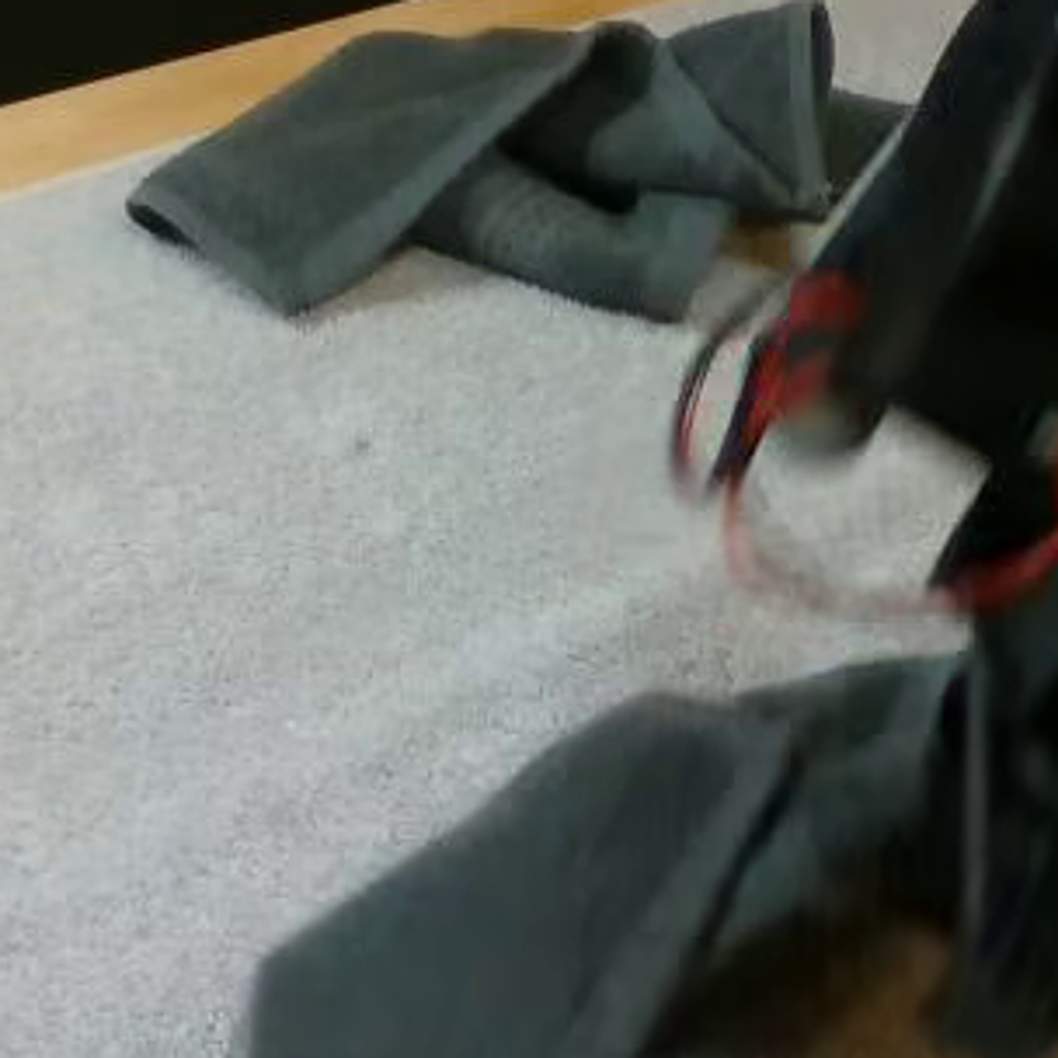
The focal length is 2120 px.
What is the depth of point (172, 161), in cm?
62.6
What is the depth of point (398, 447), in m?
0.587
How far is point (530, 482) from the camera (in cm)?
57.9
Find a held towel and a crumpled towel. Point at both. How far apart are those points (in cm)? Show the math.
Held towel: at (513, 1004), depth: about 44.6 cm
Crumpled towel: at (513, 144), depth: about 67.2 cm
Gap across the image: about 23.2 cm
Depth gap = 67.2 - 44.6 = 22.6 cm
Straight-line distance = sqrt(gap across the image^2 + depth gap^2) = sqrt(23.2^2 + 22.6^2) = 32.4 cm
